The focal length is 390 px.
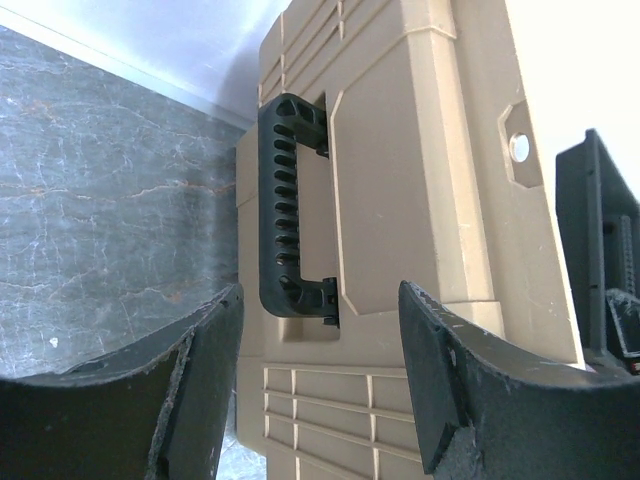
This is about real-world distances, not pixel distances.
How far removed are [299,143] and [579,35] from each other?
0.39 m

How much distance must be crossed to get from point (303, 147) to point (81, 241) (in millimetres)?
289

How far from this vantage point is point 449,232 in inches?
7.09

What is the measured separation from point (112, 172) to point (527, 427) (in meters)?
0.51

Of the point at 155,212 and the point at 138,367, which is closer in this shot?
the point at 138,367

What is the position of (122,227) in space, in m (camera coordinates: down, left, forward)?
(-0.016, 0.237, 0.453)

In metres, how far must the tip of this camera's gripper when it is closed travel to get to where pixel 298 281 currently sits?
0.07

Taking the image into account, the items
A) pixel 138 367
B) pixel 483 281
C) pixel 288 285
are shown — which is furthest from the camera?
pixel 288 285

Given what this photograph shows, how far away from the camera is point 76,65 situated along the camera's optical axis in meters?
0.46

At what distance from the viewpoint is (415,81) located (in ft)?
0.66

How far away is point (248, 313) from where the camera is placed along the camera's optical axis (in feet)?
1.57

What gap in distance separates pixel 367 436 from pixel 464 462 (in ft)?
0.44

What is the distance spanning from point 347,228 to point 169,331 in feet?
0.49

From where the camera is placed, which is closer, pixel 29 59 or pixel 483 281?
pixel 483 281

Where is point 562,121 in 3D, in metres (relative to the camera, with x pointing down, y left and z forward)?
(-0.186, -0.367, 0.603)

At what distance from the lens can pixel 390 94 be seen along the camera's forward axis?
0.705 feet

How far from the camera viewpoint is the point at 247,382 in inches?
18.13

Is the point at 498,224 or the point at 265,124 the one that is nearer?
the point at 498,224

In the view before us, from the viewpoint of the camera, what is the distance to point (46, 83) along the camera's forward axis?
0.44 metres

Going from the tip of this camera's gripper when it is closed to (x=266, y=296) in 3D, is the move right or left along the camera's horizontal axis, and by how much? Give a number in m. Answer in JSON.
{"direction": "left", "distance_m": 0.030}

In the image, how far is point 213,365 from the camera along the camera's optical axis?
107 mm

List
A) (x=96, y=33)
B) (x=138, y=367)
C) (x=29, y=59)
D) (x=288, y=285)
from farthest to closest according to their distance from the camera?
(x=96, y=33)
(x=29, y=59)
(x=288, y=285)
(x=138, y=367)

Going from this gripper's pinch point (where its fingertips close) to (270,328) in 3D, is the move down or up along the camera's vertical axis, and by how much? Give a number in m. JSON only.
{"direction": "down", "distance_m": 0.050}

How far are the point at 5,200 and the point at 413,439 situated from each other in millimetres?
440

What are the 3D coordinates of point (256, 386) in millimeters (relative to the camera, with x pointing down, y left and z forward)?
(162, 77, 435)

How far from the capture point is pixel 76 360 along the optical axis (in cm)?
39.7

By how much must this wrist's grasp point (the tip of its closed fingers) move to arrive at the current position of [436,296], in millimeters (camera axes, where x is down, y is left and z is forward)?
(5, -52, 27)
